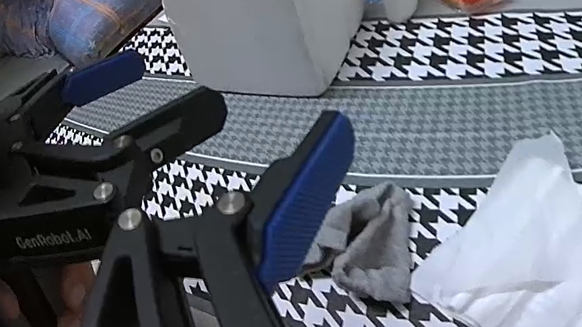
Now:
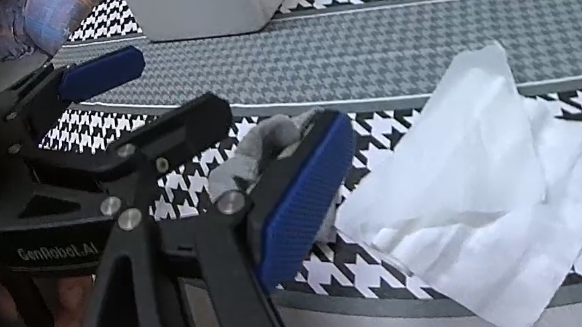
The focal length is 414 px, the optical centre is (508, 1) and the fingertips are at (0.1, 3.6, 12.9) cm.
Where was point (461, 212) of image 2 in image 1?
[526, 281]
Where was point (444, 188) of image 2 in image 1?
[512, 261]
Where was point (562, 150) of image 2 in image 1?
out of view
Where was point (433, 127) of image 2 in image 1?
[501, 209]
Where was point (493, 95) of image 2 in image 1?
[553, 182]
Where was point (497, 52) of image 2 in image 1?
[554, 143]
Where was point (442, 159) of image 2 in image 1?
[510, 236]
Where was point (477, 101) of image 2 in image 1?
[539, 187]
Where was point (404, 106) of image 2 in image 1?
[468, 185]
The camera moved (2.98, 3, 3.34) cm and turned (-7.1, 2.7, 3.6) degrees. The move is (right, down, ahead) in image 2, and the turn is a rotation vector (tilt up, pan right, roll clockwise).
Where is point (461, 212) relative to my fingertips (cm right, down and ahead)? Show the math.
Same point in image 1: (526, 281)
Lens distortion: too large to triangulate
Depth ≈ 16.5 cm
Right of the camera ≈ -2.1 cm
Down from the camera ≈ 9.3 cm
From the fingertips = (right, down, depth) - fingertips = (-2.1, 9.3, 16.5) - (0.1, 3.6, 12.9) = (-2.2, 5.7, 3.6) cm
Would closing now pinch that exact spot? no
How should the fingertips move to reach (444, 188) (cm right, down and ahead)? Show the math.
Same point in image 1: (512, 261)
Lens distortion: too large to triangulate
Depth ≈ 17.0 cm
Right of the camera ≈ -2.9 cm
Down from the camera ≈ 8.3 cm
From the fingertips = (right, down, depth) - fingertips = (-2.9, 8.3, 17.0) - (0.1, 3.6, 12.9) = (-3.0, 4.7, 4.1) cm
Would closing now pinch that exact spot? no
